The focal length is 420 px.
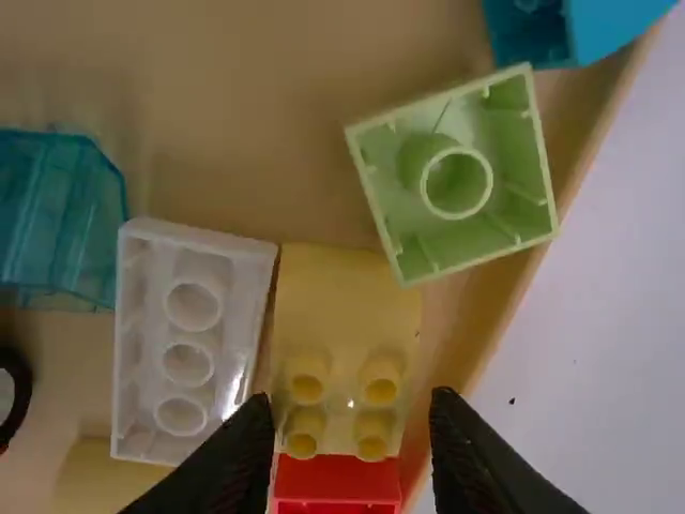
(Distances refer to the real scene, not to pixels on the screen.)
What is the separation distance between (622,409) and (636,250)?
54 millimetres

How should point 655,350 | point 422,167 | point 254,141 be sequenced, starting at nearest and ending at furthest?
point 422,167
point 254,141
point 655,350

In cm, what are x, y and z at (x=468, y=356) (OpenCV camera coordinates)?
(3.1, 2.5, 10.9)

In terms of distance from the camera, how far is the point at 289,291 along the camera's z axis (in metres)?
0.085

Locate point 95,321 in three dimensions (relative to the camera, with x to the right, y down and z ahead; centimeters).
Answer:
(-6.7, 1.6, 10.9)

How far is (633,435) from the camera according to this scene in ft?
0.436

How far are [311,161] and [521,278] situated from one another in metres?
0.055

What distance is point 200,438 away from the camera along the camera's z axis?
0.110 metres

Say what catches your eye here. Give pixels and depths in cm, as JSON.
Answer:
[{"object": "yellow block", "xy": [343, 290], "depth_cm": 8.5}, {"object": "white block", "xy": [187, 343], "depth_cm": 9.8}]

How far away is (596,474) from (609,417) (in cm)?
2.5

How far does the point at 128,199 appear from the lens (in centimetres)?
9.7

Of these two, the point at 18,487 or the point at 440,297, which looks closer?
the point at 440,297

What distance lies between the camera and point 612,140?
0.097m

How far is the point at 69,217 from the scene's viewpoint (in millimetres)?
85

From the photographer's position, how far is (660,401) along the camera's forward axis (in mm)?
128

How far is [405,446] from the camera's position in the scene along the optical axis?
0.408 ft

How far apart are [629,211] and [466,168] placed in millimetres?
56

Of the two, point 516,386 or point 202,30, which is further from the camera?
point 516,386
